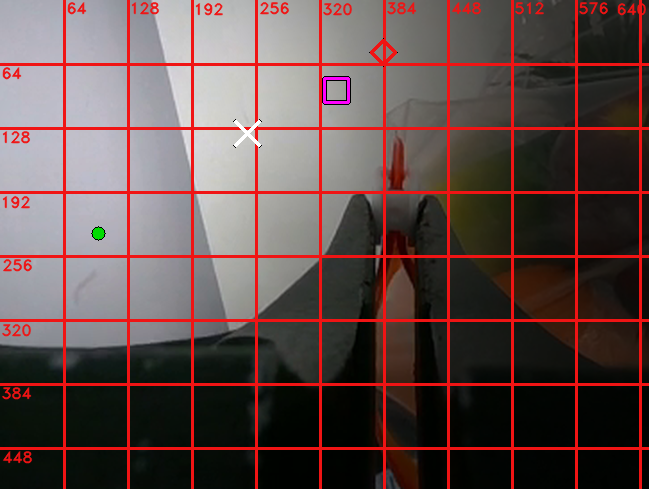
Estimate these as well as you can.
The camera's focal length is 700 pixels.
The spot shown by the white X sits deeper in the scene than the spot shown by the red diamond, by 15.7 centimeters.
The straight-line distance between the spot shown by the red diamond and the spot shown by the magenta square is 6.1 centimeters.
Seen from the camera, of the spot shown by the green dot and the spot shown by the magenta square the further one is the spot shown by the green dot.
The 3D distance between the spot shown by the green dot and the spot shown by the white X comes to 21.8 centimeters.
